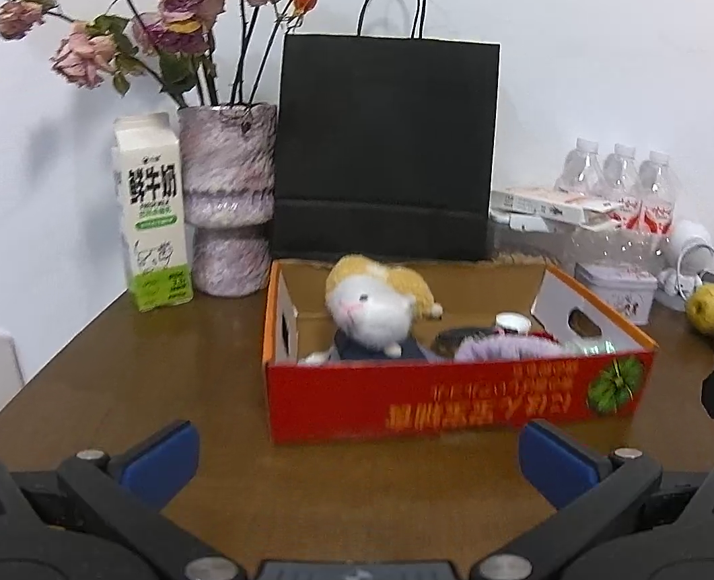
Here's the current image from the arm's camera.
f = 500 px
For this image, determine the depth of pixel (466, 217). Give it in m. about 0.576 m
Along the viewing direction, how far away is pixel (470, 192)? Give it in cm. about 56.5 cm
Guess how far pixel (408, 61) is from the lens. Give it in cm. about 52.5 cm
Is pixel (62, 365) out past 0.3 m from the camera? yes
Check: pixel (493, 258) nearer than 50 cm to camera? no
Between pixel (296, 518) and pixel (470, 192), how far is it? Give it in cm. about 41.1 cm
